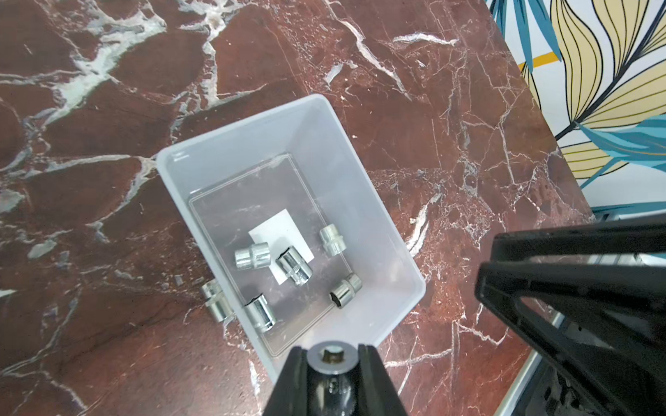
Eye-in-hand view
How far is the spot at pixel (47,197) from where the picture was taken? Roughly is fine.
166 mm
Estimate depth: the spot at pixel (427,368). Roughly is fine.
261 mm
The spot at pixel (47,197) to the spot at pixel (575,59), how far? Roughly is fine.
678 mm
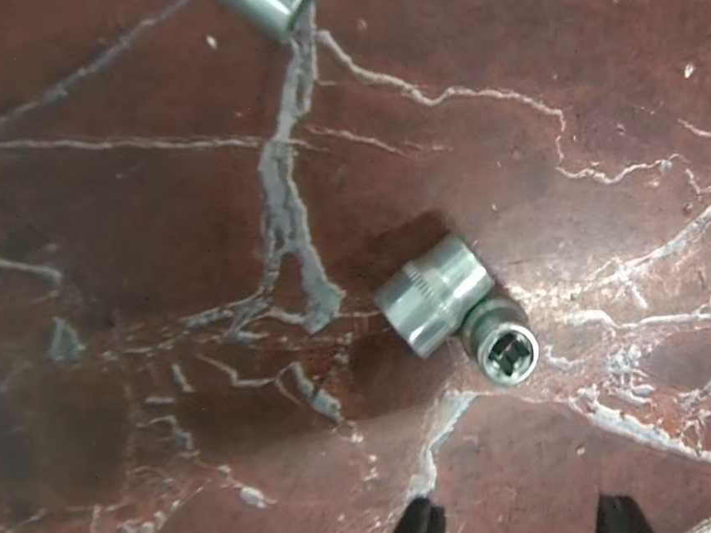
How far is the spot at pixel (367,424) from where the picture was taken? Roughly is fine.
147 mm
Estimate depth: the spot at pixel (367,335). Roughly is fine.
142 mm
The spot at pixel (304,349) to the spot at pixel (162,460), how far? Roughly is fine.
38 mm
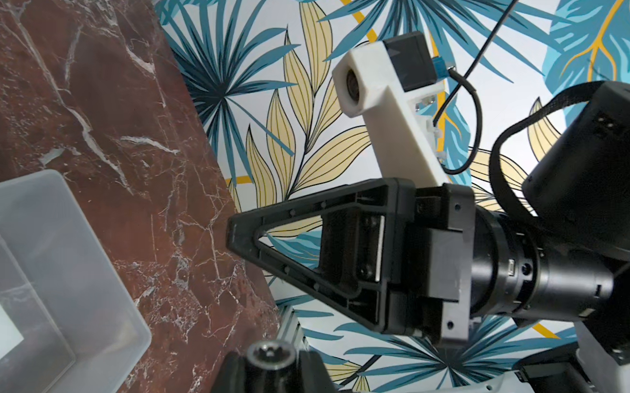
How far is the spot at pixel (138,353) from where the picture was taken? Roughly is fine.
224 mm
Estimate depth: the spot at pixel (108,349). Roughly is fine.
239 mm
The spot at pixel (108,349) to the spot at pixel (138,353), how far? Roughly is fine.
39 mm
